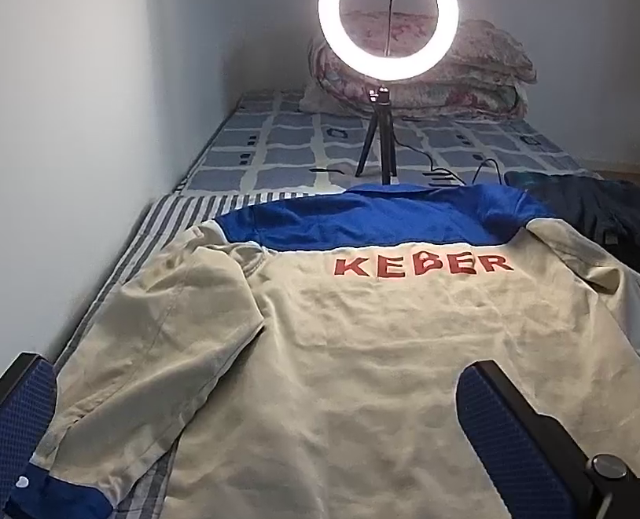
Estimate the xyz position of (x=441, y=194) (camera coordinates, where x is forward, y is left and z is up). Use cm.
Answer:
(86.1, -22.2, 11.5)

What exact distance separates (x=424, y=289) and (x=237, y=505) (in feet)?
1.23

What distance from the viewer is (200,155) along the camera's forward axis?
3.949 feet

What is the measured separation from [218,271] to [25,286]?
23.1cm

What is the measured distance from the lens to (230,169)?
3.385 feet

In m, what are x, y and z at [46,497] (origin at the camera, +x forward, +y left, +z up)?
(0.322, 0.217, -0.205)

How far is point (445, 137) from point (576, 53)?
42.38 inches

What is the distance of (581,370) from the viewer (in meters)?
0.48

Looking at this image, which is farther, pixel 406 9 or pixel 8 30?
pixel 406 9

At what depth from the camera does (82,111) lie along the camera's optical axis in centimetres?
60.7

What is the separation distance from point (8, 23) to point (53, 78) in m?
0.12

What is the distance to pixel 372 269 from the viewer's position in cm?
66.4

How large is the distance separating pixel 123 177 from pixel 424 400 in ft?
1.95

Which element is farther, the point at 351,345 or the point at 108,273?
the point at 108,273

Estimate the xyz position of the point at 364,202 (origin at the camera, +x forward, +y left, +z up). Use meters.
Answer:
(0.827, -0.077, 0.096)

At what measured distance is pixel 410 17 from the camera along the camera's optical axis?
0.88m

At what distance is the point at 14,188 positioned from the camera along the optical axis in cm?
45.6

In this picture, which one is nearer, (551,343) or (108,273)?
(551,343)

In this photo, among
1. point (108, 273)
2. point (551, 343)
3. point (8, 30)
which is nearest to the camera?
point (8, 30)

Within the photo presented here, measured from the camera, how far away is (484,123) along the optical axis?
4.970ft

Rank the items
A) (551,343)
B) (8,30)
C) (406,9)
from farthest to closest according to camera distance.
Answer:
(406,9) > (551,343) > (8,30)

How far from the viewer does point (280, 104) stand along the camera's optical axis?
163.9cm

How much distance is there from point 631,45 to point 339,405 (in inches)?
89.07
